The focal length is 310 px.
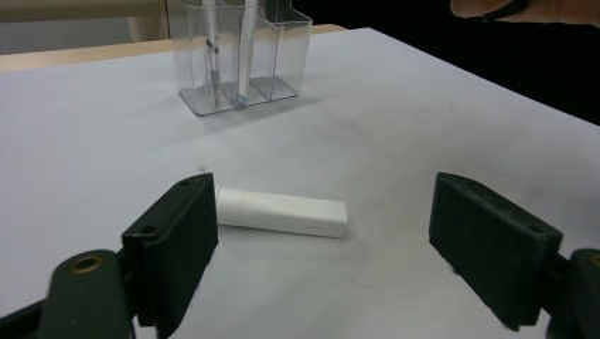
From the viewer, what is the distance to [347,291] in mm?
185

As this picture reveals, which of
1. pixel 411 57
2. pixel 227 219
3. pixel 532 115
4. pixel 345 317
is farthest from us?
pixel 411 57

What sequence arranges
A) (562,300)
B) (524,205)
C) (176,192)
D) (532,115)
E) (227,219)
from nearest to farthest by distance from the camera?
(562,300) < (176,192) < (227,219) < (524,205) < (532,115)

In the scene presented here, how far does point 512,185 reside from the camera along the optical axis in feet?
0.970

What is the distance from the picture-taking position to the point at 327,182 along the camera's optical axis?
25.7 cm

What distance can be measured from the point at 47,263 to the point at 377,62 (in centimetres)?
47.4

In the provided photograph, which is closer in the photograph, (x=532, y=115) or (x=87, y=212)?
(x=87, y=212)

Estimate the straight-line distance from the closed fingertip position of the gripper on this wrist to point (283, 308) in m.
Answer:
0.093

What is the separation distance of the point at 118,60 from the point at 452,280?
0.414 meters

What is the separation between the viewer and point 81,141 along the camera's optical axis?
249 mm

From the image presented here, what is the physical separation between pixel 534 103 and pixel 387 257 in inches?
16.53

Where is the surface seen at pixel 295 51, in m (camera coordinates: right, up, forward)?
(-0.005, 0.123, 0.318)

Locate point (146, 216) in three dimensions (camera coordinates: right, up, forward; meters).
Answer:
(-0.036, -0.011, 0.072)

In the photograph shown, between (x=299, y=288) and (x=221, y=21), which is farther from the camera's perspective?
(x=221, y=21)

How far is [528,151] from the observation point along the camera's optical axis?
0.349 metres

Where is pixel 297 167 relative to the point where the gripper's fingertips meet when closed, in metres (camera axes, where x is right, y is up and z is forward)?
(-0.011, 0.010, 0.153)

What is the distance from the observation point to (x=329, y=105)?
36.0 centimetres

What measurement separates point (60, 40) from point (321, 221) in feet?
7.224

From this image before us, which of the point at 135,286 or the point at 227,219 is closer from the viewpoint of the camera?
the point at 135,286

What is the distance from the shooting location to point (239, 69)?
0.960 feet

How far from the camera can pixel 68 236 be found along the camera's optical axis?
7.23 inches

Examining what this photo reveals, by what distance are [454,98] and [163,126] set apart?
38.0cm

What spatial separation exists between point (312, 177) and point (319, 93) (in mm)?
156

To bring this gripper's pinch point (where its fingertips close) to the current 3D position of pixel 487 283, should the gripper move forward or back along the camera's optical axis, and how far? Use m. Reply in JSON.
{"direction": "back", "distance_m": 0.036}

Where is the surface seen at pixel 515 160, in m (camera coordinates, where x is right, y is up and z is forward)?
(0.234, 0.010, 0.331)

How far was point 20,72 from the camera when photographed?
1.024 feet

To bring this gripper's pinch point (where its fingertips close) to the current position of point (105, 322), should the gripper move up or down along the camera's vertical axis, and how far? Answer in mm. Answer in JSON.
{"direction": "down", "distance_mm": 16}
